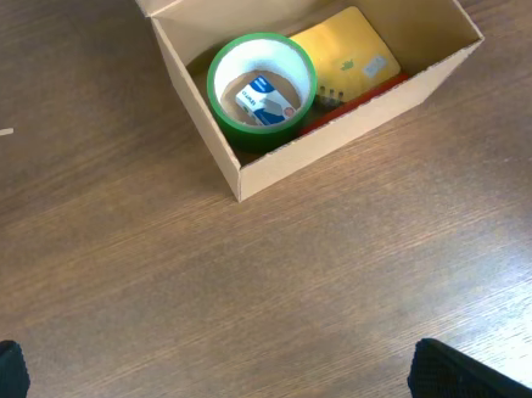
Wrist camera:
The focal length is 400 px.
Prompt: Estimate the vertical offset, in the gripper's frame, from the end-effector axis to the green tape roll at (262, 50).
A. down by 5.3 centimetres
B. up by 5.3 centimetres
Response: B.

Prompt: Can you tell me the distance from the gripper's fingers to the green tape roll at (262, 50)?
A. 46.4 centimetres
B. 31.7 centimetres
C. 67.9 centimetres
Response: B.

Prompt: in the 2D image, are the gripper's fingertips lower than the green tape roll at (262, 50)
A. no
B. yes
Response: B.

